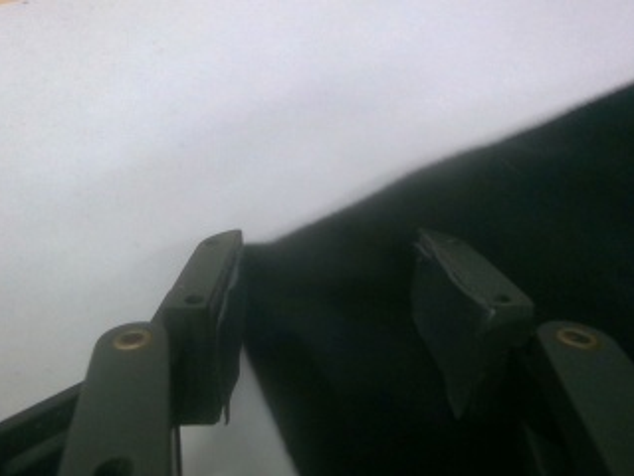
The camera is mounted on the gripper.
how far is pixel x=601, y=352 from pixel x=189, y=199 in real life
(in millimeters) A string stretched from pixel x=189, y=199 to pixel x=601, y=352 would measure 105 millimeters.
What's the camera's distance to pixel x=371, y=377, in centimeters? Pixel x=371, y=377 is at a depth of 8.7 centimeters.
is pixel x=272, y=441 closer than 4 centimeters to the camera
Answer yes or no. no
